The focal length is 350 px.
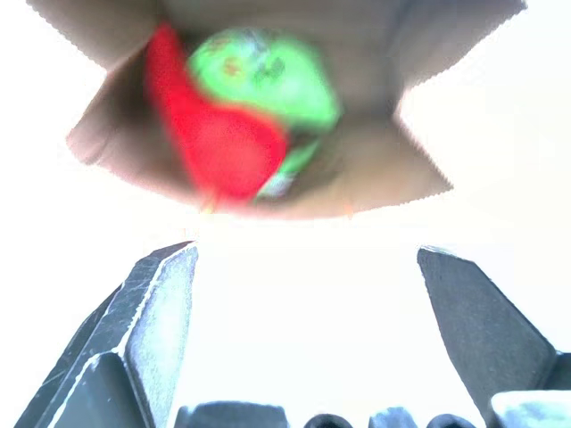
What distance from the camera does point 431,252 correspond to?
9.9cm

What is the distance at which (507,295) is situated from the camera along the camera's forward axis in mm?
69

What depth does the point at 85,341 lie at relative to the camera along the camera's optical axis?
6.1 cm

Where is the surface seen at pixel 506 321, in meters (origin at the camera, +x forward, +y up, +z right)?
(0.069, -0.022, 0.045)

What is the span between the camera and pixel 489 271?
0.076m

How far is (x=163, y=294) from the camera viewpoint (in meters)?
0.075

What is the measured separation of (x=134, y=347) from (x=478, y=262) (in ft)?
0.243

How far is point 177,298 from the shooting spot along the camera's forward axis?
3.31 inches

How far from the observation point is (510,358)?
0.224 ft

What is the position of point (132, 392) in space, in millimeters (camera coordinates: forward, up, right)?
(63, -32, -27)

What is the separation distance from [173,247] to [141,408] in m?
0.039

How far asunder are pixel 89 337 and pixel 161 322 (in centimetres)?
1.4

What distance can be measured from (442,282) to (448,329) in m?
0.012

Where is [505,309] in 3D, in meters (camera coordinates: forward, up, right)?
(0.069, -0.019, 0.045)

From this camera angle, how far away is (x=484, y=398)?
0.075 meters

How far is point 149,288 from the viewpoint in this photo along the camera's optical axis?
0.072m
